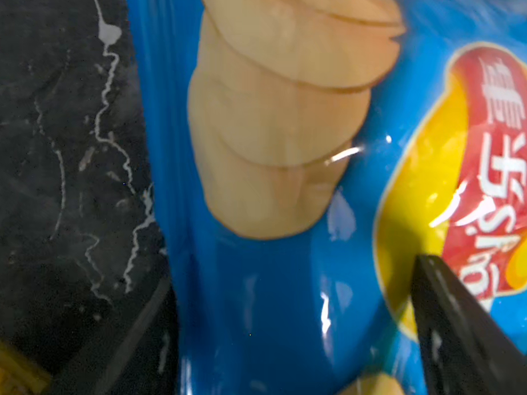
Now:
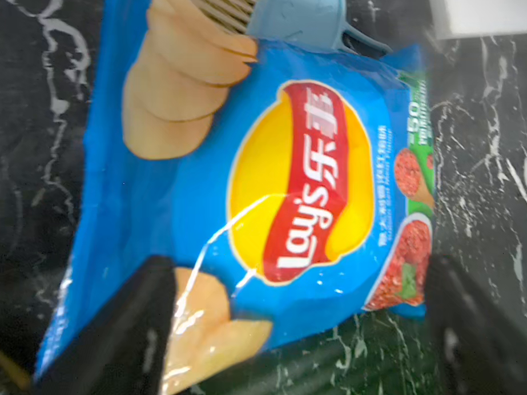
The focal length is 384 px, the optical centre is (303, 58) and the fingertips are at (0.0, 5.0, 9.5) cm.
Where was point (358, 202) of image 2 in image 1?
out of view
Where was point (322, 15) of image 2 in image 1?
out of view
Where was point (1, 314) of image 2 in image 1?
[46, 316]
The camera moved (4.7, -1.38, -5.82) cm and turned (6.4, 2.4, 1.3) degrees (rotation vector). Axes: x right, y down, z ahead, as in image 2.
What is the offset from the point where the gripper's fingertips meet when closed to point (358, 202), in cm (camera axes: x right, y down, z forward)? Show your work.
Match in image 1: out of view, so can't triangulate
Estimated depth ≈ 16.8 cm
Right of the camera ≈ 2.4 cm
Down from the camera ≈ 5.9 cm
From the fingertips = (right, down, depth) − fingertips = (2.4, 5.9, 16.8) − (0.0, 5.0, 9.5) = (2.4, 0.9, 7.3) cm
Would closing now pinch that exact spot? no
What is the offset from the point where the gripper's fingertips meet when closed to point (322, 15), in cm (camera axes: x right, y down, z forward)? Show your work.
Match in image 1: out of view, so can't triangulate
Estimated depth ≈ 26.4 cm
Right of the camera ≈ 1.3 cm
Down from the camera ≈ -2.8 cm
From the fingertips = (right, down, depth) − fingertips = (1.3, -2.8, 26.4) − (0.0, 5.0, 9.5) = (1.3, -7.8, 16.9) cm
Would closing now pinch that exact spot? no
